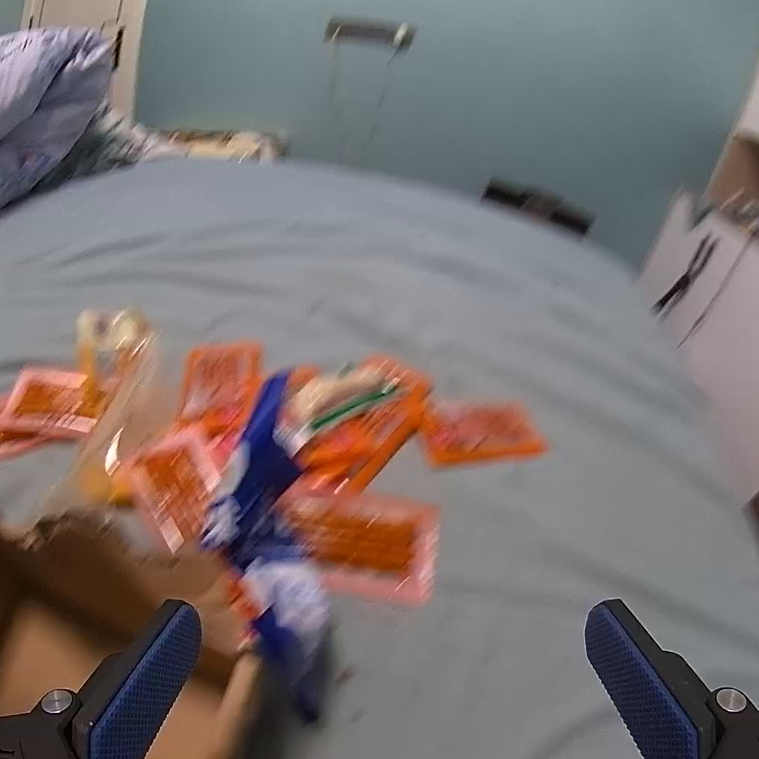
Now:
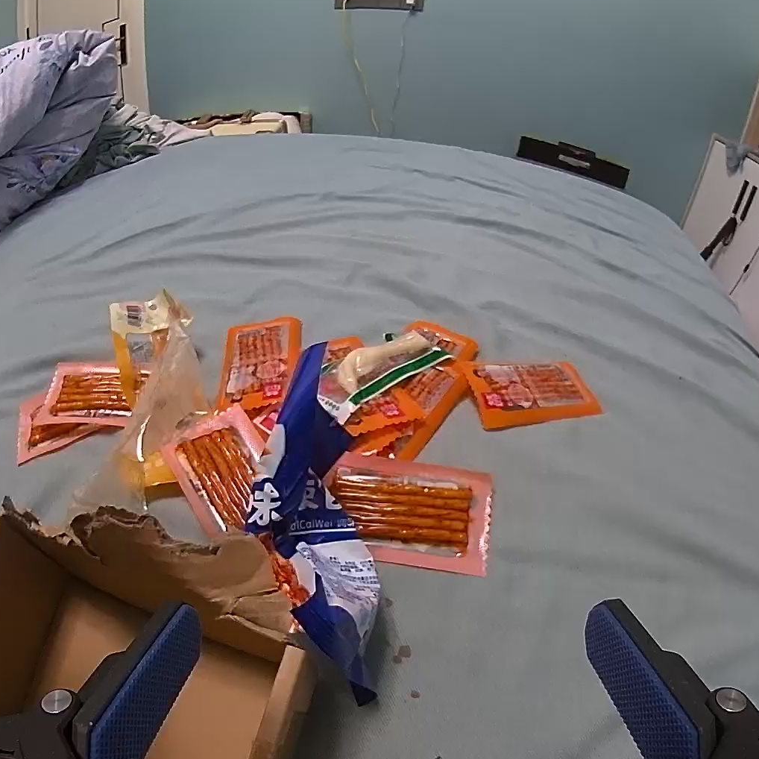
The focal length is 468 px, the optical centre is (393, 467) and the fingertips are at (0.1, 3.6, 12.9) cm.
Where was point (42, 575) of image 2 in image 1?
out of view
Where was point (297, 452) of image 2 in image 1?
[257, 473]
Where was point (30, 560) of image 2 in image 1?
out of view
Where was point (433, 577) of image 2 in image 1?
[375, 605]
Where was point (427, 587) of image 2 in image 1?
[369, 614]
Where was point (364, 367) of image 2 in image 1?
[321, 397]
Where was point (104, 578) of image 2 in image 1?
[60, 586]
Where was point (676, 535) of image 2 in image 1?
[614, 573]
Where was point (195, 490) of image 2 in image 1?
[153, 505]
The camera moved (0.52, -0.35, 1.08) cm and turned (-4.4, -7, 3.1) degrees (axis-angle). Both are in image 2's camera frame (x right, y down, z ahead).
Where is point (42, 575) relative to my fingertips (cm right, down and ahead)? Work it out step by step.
Same point in image 1: out of view, so can't triangulate
Depth ≈ 20.8 cm
Right of the camera ≈ -20.3 cm
Down from the camera ≈ 6.2 cm
From the fingertips = (right, down, depth) - fingertips = (-20.3, 6.2, 20.8) - (0.1, 3.6, 12.9) = (-20.4, 2.6, 7.9) cm
Between the fingers? no
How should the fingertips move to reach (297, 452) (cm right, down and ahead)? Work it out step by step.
Same point in image 1: (257, 473)
Lens distortion: too large to triangulate
Depth ≈ 23.5 cm
Right of the camera = (x - centre x) · depth / focal length = (297 - 393) · 23.5 / 468 = -4.8 cm
Down from the camera = (y - centre y) · depth / focal length = (452 - 467) · 23.5 / 468 = -0.8 cm
From the fingertips = (right, down, depth) - fingertips = (-4.8, -0.8, 23.5) - (0.1, 3.6, 12.9) = (-4.9, -4.4, 10.6) cm
Between the fingers? no
